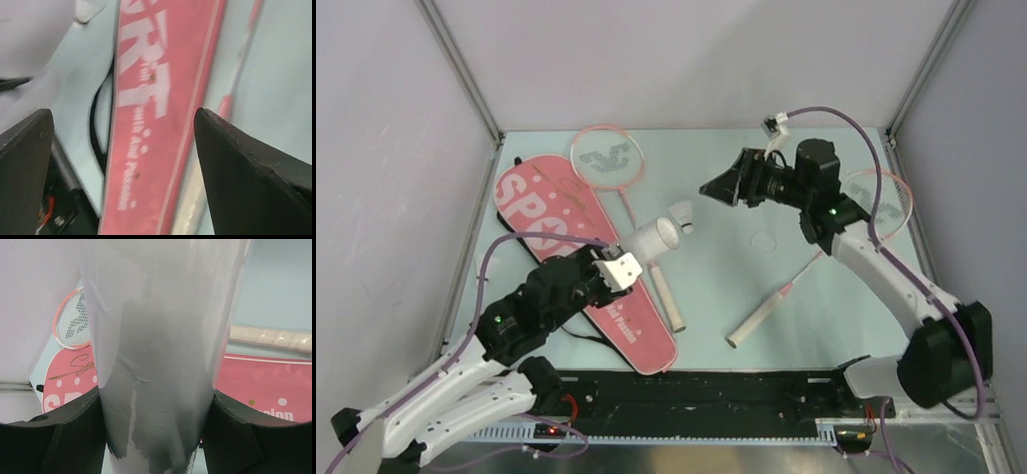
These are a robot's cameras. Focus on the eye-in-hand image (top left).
Q1. How distant is the bag at [165, 75] from the gripper fingertips?
(A) 36.5 centimeters
(B) 61.9 centimeters
(C) 21.5 centimeters
A1. (A)

